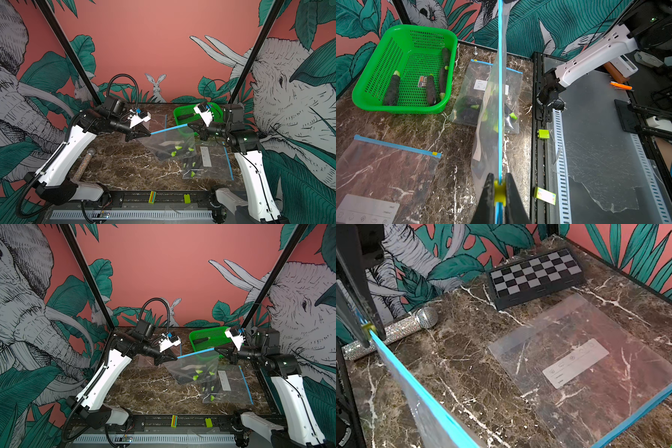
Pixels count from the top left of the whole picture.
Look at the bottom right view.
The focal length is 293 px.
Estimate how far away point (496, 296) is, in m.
0.74
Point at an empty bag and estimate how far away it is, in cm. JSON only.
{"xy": [584, 370], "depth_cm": 59.9}
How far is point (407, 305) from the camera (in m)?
0.86
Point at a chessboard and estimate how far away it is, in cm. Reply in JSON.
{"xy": [535, 275], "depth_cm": 76.3}
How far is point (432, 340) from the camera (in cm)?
72.5
